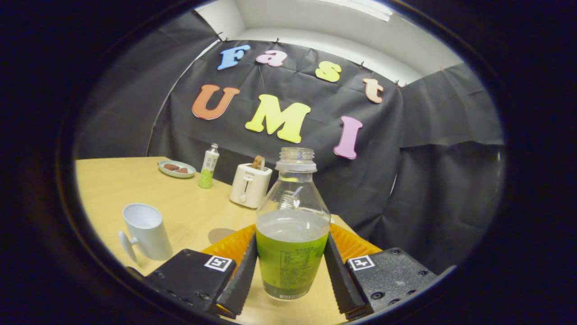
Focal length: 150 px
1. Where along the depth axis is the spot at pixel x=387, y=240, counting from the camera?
64.5 centimeters.
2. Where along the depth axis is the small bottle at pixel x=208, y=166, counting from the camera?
53.4 centimeters.
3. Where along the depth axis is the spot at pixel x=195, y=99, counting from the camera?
73.3 centimeters.
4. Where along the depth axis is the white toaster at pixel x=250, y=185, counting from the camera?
50.0 centimeters.
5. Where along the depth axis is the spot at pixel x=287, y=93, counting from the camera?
82.2 centimeters.
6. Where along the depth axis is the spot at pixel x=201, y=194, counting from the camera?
47.6 centimeters.
